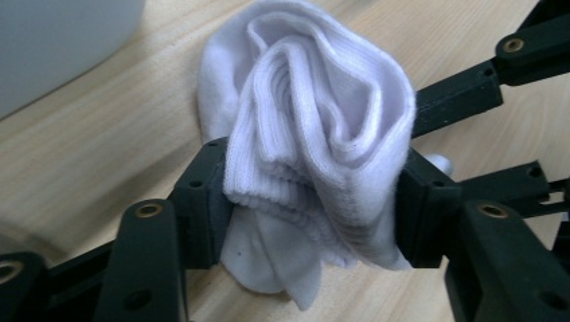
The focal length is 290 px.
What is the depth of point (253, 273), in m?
0.09
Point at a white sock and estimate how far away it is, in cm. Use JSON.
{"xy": [305, 90], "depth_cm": 8.4}
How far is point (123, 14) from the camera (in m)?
0.09
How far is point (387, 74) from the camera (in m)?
0.08
